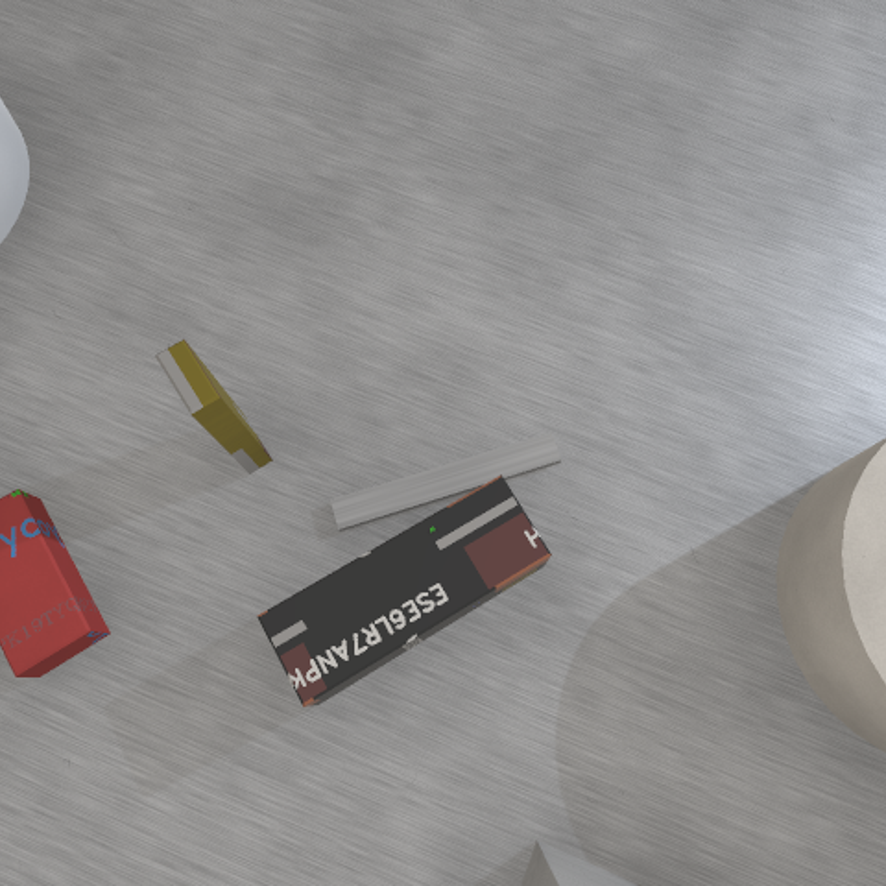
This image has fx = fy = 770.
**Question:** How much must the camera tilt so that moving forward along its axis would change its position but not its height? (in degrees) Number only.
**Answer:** 72

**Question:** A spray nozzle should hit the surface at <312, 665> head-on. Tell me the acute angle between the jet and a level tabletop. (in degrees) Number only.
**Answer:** 90

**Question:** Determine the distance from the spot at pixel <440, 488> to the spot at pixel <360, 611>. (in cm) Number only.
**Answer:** 5.5

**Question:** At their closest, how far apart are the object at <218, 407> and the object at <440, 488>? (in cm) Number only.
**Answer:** 2.6

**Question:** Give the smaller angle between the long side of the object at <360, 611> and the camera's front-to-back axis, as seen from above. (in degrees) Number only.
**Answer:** 64

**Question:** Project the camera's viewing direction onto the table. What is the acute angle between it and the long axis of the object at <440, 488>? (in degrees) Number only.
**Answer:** 77

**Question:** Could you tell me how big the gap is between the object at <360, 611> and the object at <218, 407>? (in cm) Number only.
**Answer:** 5.0

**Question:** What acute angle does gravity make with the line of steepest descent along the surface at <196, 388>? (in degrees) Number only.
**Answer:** 89

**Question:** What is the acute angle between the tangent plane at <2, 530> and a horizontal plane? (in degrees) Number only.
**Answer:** 0

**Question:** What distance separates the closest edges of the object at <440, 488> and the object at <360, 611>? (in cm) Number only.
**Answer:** 0.4

